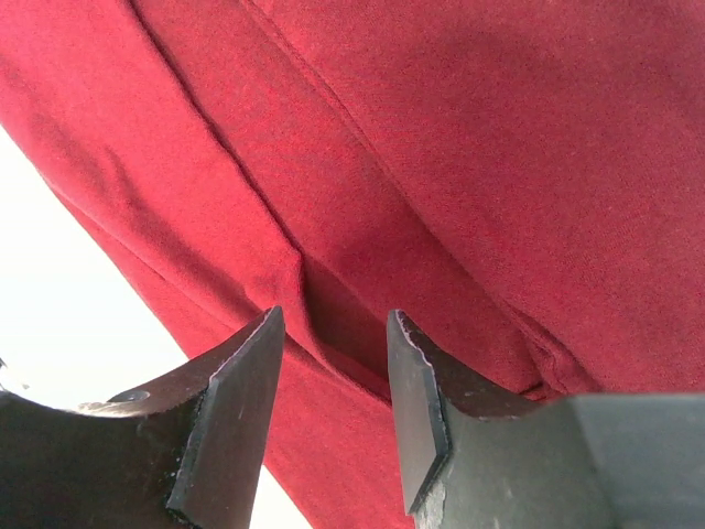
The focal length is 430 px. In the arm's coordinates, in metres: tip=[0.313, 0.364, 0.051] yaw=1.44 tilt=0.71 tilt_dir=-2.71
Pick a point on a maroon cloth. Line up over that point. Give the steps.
Maroon cloth: at (483, 165)
Where the gripper would land: (365, 294)
Gap right in the image ≈ 0.043 m
Gap up in the image ≈ 0.052 m
Image right, in the arm's axes = (cos(yaw), sin(yaw)) = (cos(1.44), sin(1.44)) = (0.130, 0.991)
Image up, in the arm's axes = (-sin(yaw), cos(yaw)) = (-0.991, 0.130)
Move = gap right × image right + gap up × image up = 0.043 × (0.130, 0.991) + 0.052 × (-0.991, 0.130) = (-0.046, 0.049) m
New position = tip + move = (0.313, 0.364) + (-0.046, 0.049) = (0.267, 0.413) m
Length of the move = √((-0.046)² + 0.049²) = 0.067 m
Lined up to begin with (within 0.02 m)? 0.067 ≥ 0.02, so no
